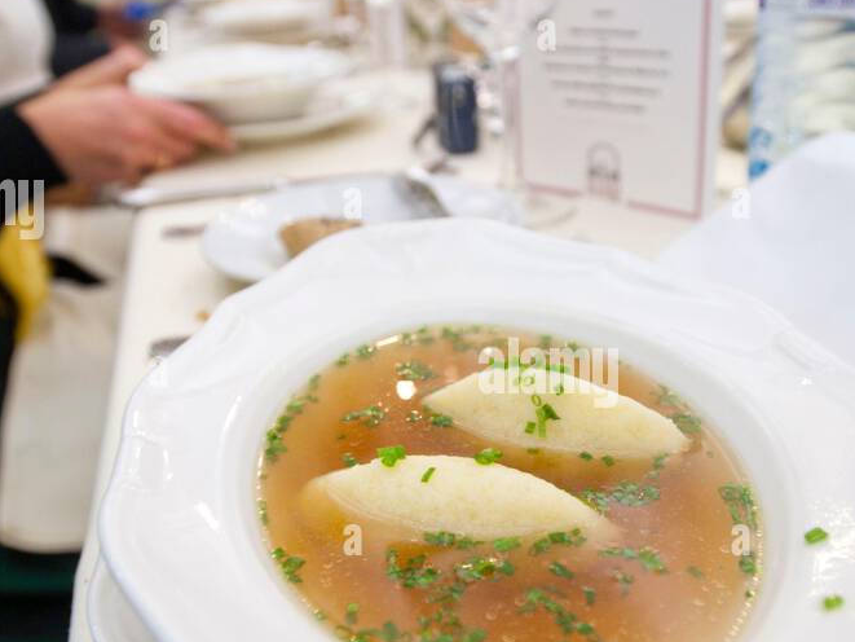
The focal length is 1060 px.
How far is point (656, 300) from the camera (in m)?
0.39
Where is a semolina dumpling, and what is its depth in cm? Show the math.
Position in the image: (453, 500)
Edges: (308, 486), (611, 526)
Size in pixels = sqrt((611 - 308)**2 + (526 - 486)**2) = 306 px
Real size ~ 9.5 cm
Depth = focal length * real size / size in pixels = 1060 * 9.5 / 306 = 32.9 cm
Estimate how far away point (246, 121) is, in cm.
76.7
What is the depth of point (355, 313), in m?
0.39
